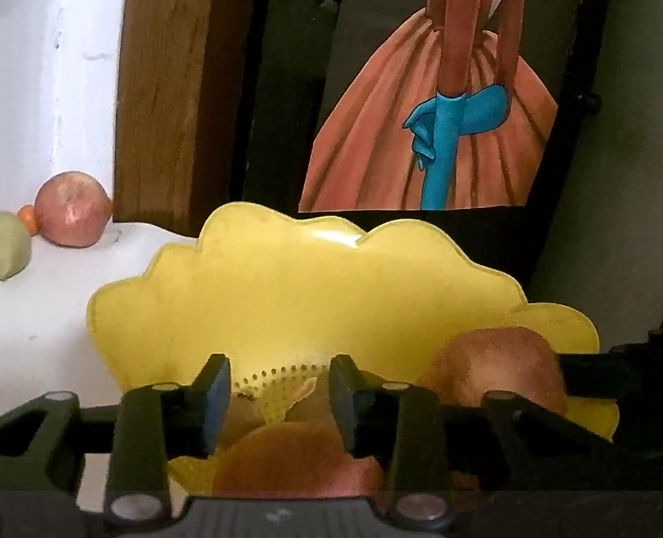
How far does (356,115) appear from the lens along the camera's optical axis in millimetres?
693

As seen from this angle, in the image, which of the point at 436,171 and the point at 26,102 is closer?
the point at 26,102

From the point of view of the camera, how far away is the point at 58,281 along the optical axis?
328 mm

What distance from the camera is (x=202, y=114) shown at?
42.0 centimetres

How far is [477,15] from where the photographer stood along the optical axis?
70.7cm

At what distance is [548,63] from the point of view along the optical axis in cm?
85.2

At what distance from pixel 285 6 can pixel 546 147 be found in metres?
0.692

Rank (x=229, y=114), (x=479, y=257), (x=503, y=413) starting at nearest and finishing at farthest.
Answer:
1. (x=503, y=413)
2. (x=229, y=114)
3. (x=479, y=257)

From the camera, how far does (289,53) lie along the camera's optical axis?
23.32 inches

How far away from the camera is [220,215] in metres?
0.242

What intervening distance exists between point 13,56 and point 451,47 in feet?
2.104

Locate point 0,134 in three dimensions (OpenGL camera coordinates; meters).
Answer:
(-0.259, 0.105, -0.308)

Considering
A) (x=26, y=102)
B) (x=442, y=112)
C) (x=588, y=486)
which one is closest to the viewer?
(x=588, y=486)

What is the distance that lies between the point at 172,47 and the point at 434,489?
0.399 metres

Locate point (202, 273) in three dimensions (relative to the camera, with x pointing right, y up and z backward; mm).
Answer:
(-61, -2, -224)

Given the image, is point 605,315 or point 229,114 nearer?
point 229,114

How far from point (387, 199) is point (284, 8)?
0.368 metres

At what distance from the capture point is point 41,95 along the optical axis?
35.3 cm

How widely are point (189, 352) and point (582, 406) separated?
0.577ft

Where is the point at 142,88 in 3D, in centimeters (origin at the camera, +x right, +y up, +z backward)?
(-16.2, 15.7, -37.7)

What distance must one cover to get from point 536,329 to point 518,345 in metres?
0.077

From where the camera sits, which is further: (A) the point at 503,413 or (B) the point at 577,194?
(B) the point at 577,194

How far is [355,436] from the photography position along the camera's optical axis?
0.106 meters
